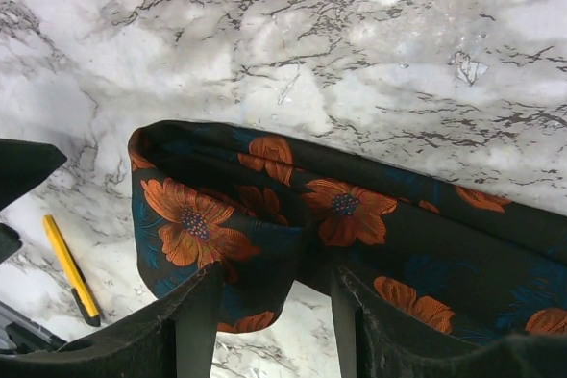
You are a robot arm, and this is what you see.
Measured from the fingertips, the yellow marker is 24.0 centimeters away.
